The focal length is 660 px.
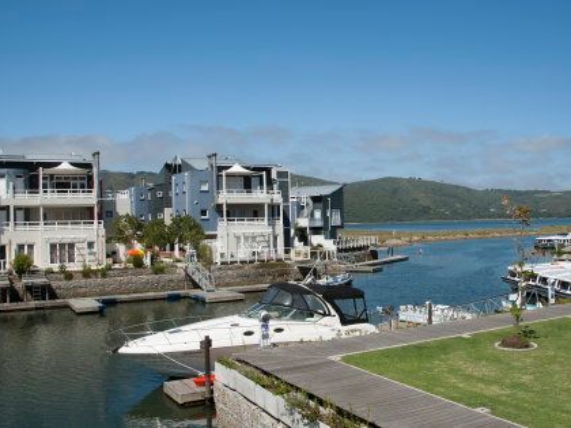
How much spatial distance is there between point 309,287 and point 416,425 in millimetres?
13726

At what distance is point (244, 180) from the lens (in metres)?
64.8

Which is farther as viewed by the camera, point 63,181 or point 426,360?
point 63,181

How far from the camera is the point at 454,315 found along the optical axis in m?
28.9

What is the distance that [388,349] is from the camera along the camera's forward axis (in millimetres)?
19377

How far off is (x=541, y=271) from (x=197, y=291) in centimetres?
2538

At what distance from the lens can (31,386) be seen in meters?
25.5

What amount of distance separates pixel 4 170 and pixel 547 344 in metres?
47.1

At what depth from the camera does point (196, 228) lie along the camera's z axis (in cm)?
5834

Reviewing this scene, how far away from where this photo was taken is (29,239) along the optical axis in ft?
176

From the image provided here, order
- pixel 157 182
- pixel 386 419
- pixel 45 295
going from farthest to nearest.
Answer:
1. pixel 157 182
2. pixel 45 295
3. pixel 386 419

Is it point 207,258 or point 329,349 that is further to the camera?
point 207,258

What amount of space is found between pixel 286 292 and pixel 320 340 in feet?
12.9

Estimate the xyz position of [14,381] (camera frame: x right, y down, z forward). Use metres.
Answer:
(-10.69, 6.60, 26.56)

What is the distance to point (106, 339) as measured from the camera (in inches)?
1364

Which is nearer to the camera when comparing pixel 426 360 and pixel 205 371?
pixel 426 360

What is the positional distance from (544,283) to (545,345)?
2396 cm

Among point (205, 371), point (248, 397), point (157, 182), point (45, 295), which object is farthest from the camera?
point (157, 182)

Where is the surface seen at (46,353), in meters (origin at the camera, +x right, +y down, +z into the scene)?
(-11.19, 6.58, 31.52)

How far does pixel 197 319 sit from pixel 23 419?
62.3 feet

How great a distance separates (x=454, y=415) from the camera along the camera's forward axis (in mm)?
12971

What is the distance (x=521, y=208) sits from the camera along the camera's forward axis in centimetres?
2231

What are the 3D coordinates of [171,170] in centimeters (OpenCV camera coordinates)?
(-1244, -478, 7305)
